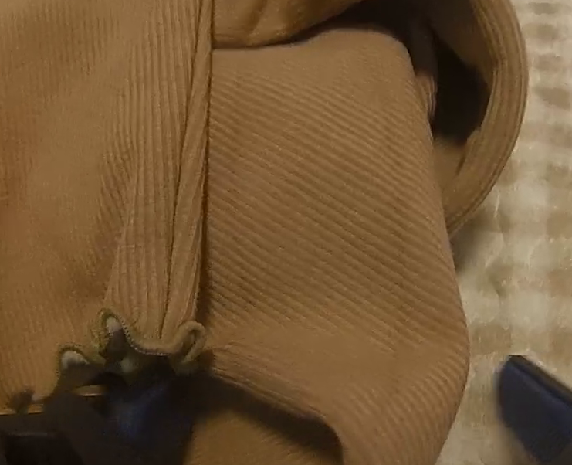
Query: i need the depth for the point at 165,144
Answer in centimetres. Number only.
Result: 11.9
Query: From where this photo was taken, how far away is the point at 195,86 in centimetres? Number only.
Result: 12.9
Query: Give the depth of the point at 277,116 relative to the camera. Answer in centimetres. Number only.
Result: 12.7
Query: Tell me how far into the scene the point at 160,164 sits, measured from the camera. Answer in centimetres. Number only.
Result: 11.7
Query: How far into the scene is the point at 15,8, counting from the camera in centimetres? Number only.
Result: 15.9
